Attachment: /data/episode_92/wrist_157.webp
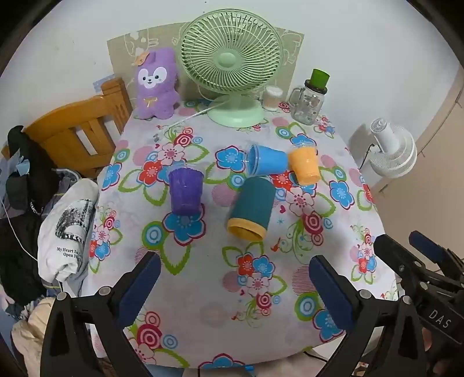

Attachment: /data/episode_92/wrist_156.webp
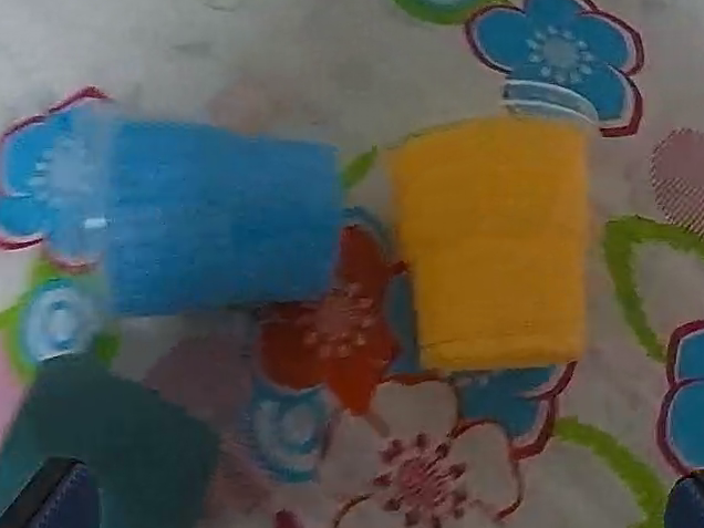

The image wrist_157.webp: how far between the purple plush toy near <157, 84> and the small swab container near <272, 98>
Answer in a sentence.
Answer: That's roughly 35.1 centimetres.
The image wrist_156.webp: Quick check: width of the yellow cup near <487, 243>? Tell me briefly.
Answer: Just about 6.1 centimetres.
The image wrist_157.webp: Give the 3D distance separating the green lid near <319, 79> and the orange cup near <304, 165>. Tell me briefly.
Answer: Estimated: 28.6 centimetres.
